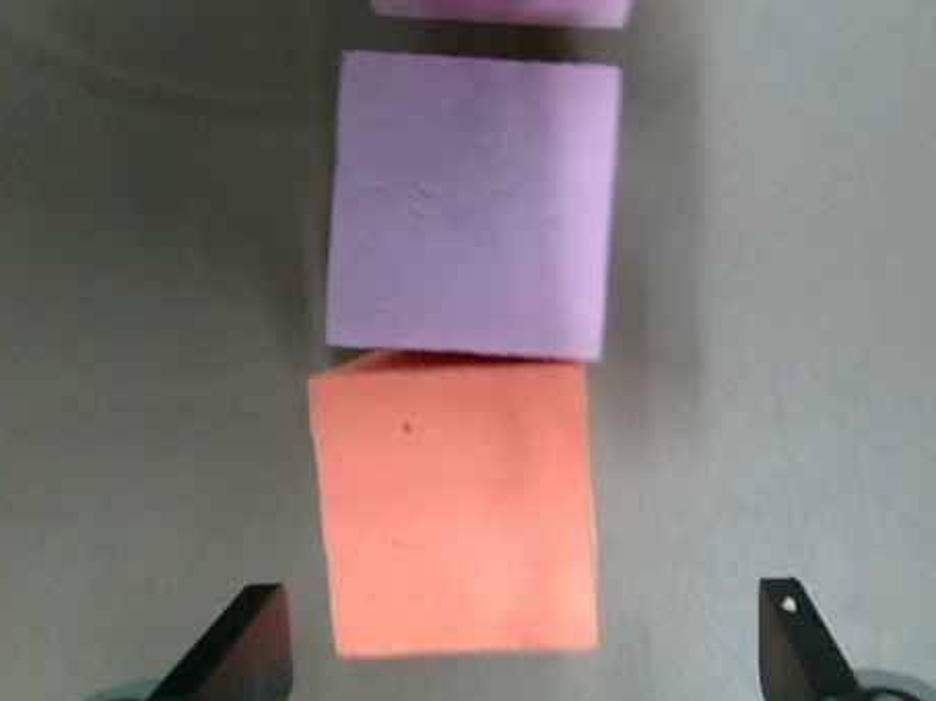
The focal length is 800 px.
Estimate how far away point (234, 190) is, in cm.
22.7
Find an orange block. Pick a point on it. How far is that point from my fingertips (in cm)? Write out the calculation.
Where the fingertips would meet: at (525, 590), depth ≈ 16.4 cm
Orange block: at (452, 456), depth ≈ 16.9 cm
Forward = object depth - fingertip depth = 16.9 - 16.4 = 0.5 cm
Right of the fingertips ≈ -1.6 cm
Down from the fingertips ≈ -2.7 cm
Distance = sqrt(forward^2 + right^2 + down^2) = sqrt(0.5^2 + (-1.6)^2 + (-2.7)^2) = 3.2 cm
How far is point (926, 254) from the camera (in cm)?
22.4
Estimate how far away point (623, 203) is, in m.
0.225
